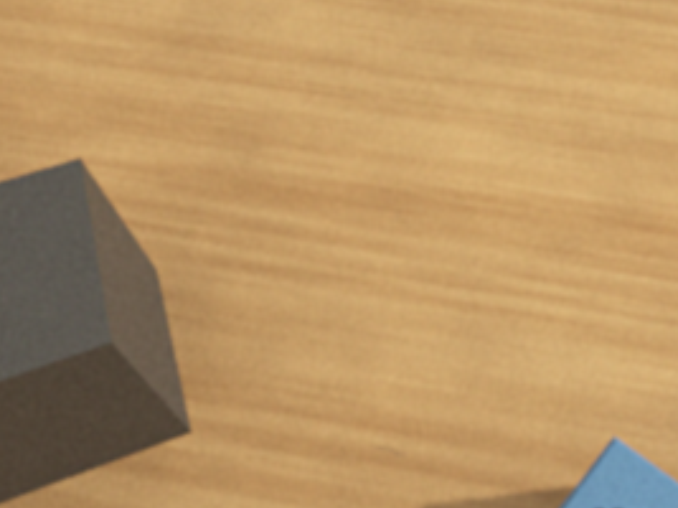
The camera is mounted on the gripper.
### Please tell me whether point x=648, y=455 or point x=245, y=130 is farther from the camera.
Point x=245, y=130

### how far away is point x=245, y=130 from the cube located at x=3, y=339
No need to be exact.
Approximately 10cm

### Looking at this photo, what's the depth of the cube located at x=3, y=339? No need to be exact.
Approximately 17cm

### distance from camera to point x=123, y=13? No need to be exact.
Approximately 28cm

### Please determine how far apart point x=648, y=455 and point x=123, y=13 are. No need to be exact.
Approximately 20cm

